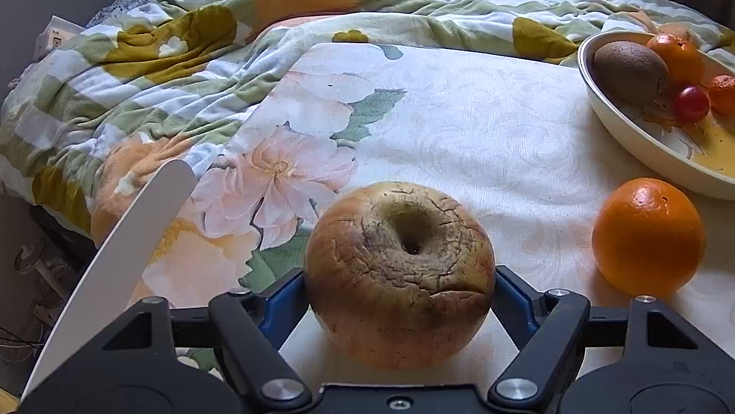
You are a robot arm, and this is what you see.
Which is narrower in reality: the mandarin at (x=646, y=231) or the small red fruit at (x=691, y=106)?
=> the small red fruit
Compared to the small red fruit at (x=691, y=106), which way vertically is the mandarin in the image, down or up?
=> down
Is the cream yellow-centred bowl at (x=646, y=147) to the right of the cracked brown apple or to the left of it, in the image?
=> right
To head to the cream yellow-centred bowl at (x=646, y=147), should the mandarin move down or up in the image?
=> up
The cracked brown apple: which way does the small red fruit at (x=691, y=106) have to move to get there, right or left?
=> left
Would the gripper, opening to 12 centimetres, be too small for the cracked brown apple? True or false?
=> false
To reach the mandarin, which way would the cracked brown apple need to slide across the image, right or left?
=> right
